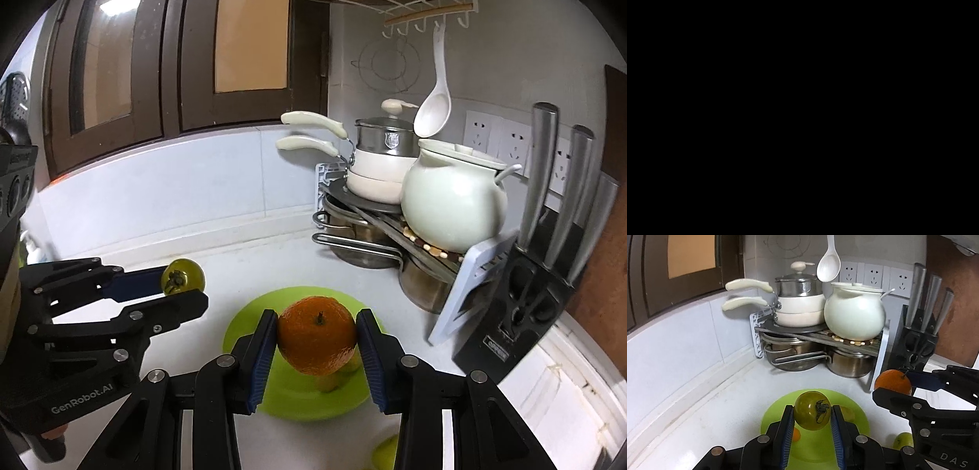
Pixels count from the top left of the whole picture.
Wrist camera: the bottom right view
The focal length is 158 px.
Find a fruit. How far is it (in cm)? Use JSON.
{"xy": [813, 410], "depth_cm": 10.4}
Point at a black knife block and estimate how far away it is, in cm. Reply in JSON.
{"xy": [914, 346], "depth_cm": 28.5}
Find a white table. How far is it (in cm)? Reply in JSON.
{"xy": [711, 413], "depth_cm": 33.1}
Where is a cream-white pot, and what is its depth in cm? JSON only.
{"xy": [854, 312], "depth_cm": 30.8}
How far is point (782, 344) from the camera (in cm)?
41.4
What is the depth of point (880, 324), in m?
0.325
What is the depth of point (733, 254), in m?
0.377
